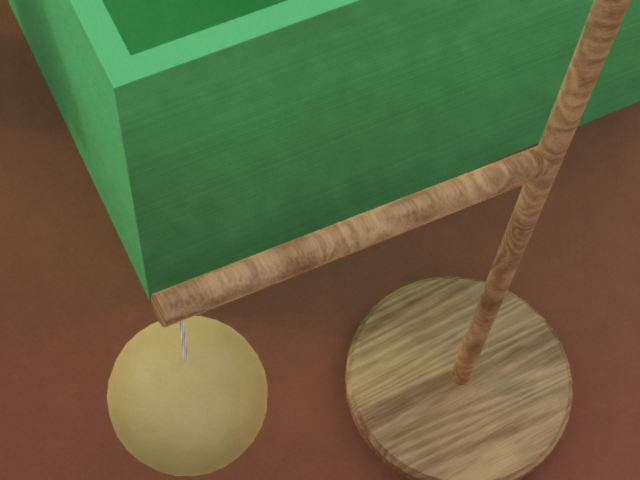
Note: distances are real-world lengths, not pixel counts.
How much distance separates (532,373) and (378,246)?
0.412ft

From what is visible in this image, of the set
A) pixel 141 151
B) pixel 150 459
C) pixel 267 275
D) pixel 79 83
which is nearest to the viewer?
pixel 267 275

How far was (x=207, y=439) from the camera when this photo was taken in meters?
0.475

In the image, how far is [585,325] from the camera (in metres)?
0.735

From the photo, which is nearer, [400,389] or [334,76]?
[334,76]

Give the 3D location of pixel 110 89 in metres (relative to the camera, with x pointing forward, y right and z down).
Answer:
(0.545, -0.095, -0.068)

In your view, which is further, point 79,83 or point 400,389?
point 400,389

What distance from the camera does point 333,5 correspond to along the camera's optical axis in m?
0.564

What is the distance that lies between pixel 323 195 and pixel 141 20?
0.679 ft

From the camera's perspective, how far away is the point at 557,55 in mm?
706

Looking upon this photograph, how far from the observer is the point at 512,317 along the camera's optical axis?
0.720m

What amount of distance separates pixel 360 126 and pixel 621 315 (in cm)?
20.9

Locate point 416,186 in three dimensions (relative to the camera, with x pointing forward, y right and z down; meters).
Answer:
(0.767, 0.062, -0.034)

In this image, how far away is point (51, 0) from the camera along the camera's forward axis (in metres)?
0.617

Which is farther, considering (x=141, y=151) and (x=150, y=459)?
(x=141, y=151)

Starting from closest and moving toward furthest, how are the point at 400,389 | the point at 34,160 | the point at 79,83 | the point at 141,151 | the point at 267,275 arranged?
1. the point at 267,275
2. the point at 141,151
3. the point at 79,83
4. the point at 400,389
5. the point at 34,160

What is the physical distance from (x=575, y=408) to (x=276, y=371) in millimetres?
178

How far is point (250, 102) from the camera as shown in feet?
1.955

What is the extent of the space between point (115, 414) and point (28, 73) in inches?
15.10

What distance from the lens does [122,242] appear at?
0.744 metres

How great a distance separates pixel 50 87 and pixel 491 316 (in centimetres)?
34.6

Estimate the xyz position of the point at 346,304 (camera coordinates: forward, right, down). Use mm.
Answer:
(734, 16, 39)

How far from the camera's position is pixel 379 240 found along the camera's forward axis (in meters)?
0.457
